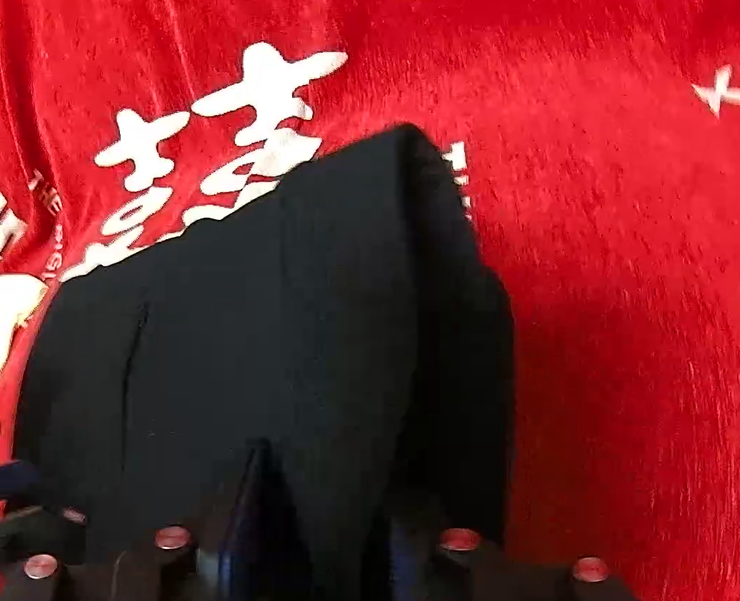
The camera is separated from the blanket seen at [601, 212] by 191 millimetres.
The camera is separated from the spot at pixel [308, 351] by 115 millimetres.
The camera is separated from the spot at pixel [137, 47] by 362 millimetres.
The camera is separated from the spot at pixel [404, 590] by 66 millimetres.
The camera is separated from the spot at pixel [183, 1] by 326 millimetres.
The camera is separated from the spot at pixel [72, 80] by 398 millimetres.
